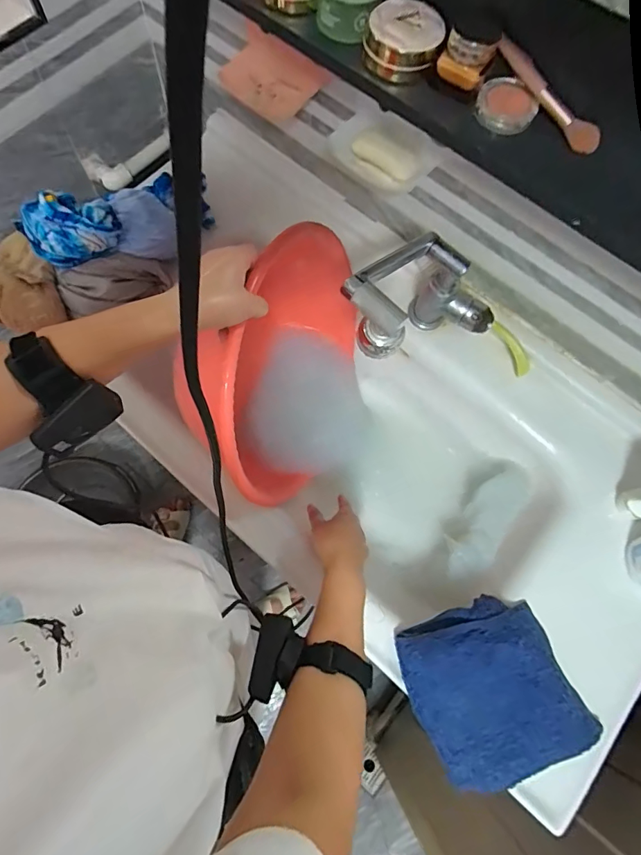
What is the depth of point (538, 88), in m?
0.393
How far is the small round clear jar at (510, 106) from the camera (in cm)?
41.3
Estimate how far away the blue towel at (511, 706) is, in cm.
51.1
